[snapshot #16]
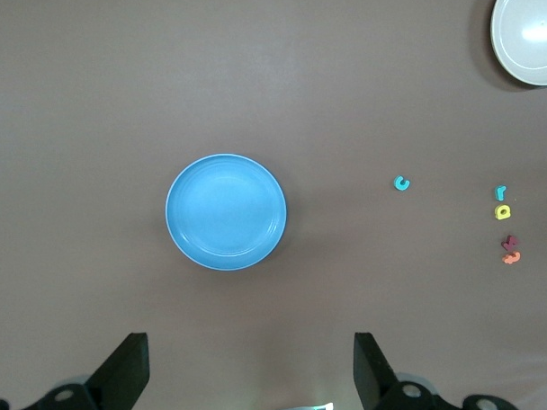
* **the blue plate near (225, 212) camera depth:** 59.8 cm.
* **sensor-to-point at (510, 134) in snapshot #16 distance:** 59.9 cm.
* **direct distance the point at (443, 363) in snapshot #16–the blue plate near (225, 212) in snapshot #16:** 53.3 cm.
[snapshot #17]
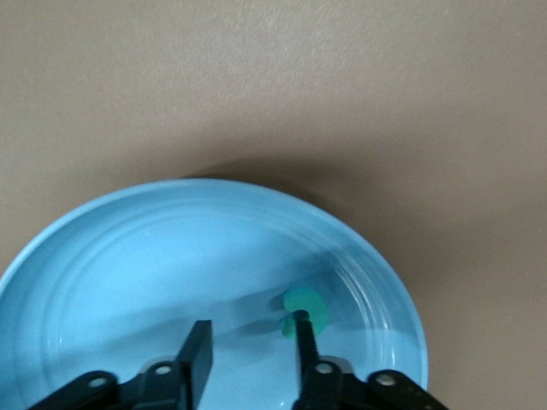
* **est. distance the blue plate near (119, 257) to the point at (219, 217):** 5.1 cm.
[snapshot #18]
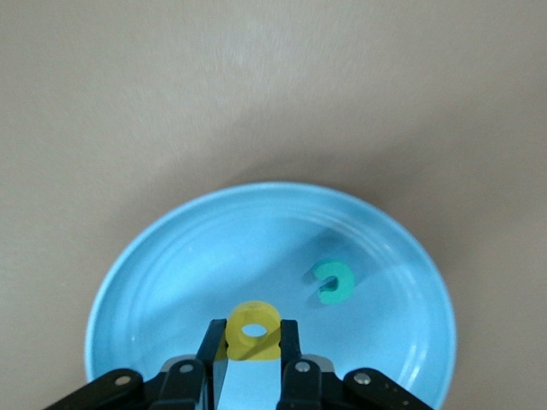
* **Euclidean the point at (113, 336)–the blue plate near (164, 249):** 5.7 cm.
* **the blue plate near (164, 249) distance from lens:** 18.7 cm.
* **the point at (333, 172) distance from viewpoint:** 19.3 cm.
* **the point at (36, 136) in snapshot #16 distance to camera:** 55.6 cm.
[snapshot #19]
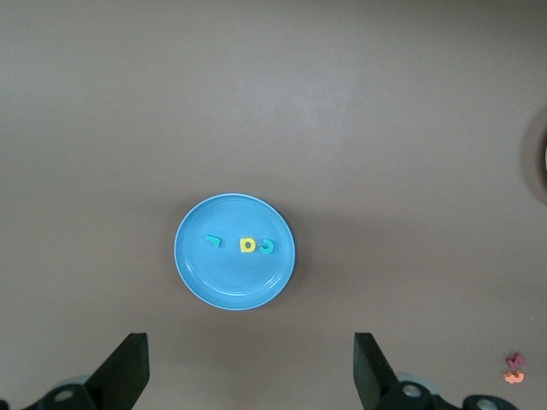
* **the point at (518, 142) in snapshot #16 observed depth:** 60.3 cm.
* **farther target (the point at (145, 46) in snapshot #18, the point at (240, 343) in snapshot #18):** The point at (145, 46) in snapshot #18.
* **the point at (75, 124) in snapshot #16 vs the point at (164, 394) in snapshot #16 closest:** The point at (75, 124) in snapshot #16.
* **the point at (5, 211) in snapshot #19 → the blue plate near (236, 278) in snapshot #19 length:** 41.5 cm.
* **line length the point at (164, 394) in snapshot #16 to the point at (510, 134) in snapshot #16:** 79.8 cm.
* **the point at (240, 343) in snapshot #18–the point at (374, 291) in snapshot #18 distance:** 9.2 cm.
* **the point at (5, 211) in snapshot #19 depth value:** 59.9 cm.
